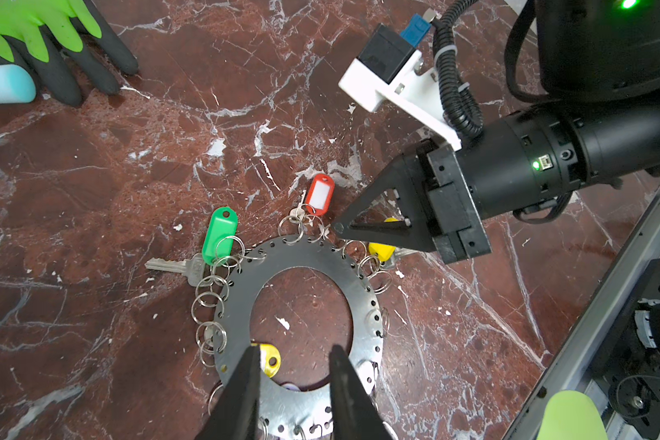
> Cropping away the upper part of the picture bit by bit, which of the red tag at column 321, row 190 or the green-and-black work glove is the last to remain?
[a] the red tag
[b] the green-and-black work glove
a
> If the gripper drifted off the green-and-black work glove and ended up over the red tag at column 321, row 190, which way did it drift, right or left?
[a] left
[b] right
b
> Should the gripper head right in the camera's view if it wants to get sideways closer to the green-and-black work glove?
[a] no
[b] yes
a
